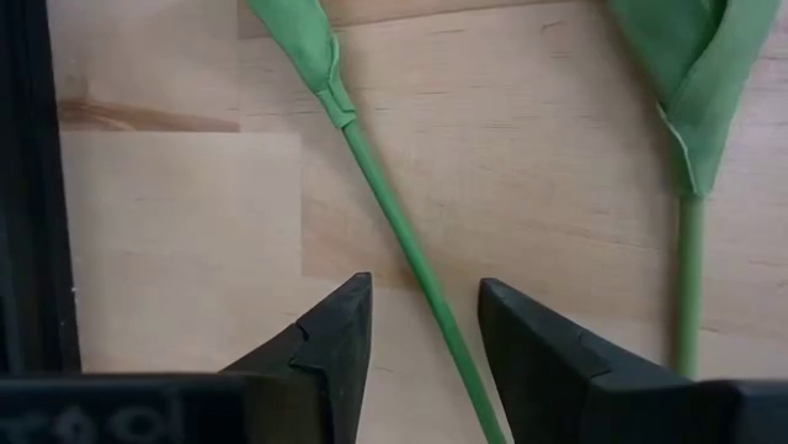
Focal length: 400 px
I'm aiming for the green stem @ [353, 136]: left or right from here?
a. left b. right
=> a.
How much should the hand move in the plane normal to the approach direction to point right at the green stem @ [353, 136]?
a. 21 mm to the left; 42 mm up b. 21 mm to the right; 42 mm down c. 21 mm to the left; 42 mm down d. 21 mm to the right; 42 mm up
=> a.
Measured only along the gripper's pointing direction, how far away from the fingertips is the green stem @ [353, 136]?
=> 8 mm
